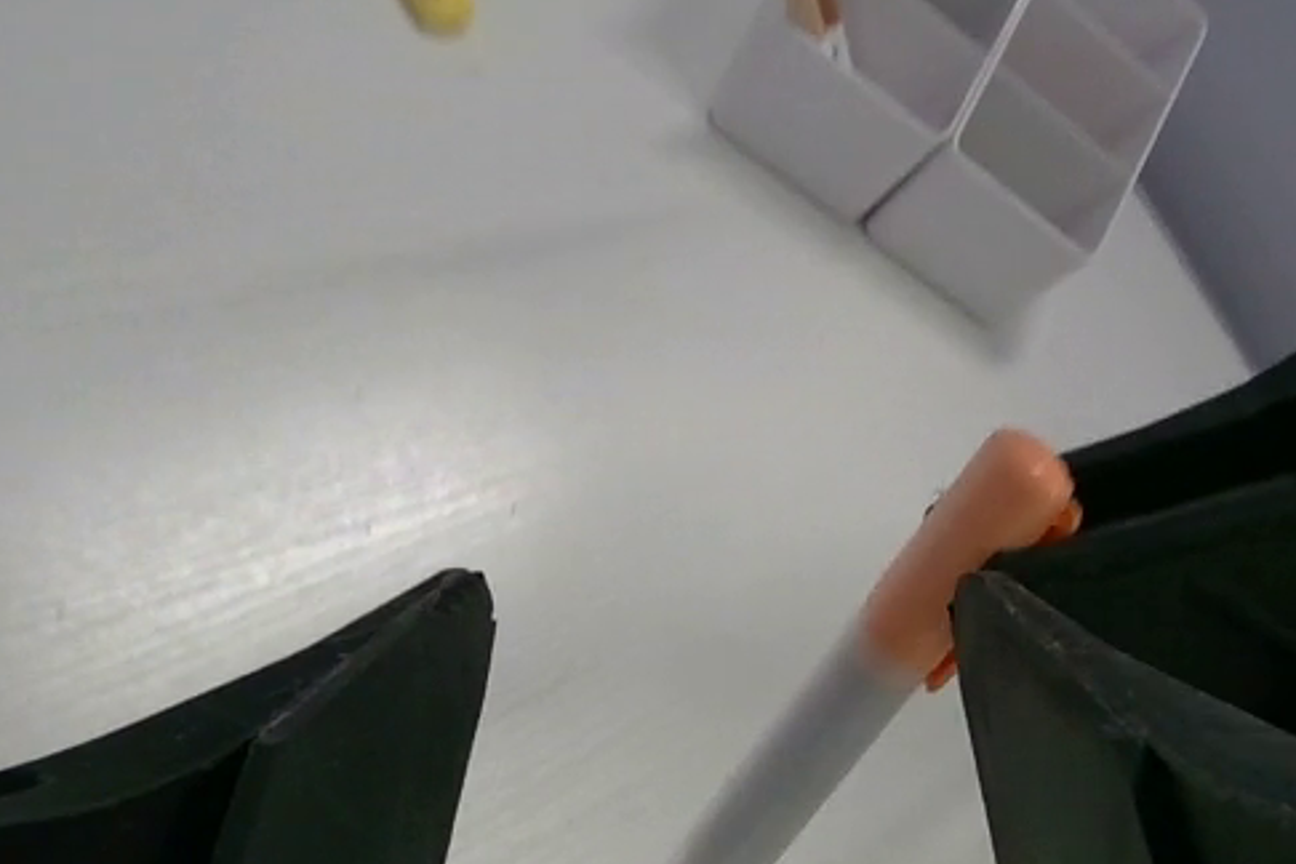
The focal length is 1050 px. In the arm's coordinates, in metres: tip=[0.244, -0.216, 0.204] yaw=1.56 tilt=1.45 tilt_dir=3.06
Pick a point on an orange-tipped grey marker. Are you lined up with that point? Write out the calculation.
Orange-tipped grey marker: pixel (1009, 500)
Going straight down, the gripper lands at: (383, 837)
Error right in the image ≈ 0.041 m
Error up in the image ≈ 0.017 m
Image right, in the arm's axes = (cos(yaw), sin(yaw)) = (cos(1.56), sin(1.56)) = (0.011, 1.000)
Image up, in the arm's axes = (-sin(yaw), cos(yaw)) = (-1.000, 0.011)
Move = error right · image right + error up · image up = 0.041 · (0.011, 1.000) + 0.017 · (-1.000, 0.011) = (-0.017, 0.041) m
Goal = tip + move = (0.244, -0.216) + (-0.017, 0.041) = (0.227, -0.175) m
Length of the move = √((-0.017)² + 0.041²) = 0.044 m
Lined up (within 0.02 m)? 0.044 ≥ 0.02, so no
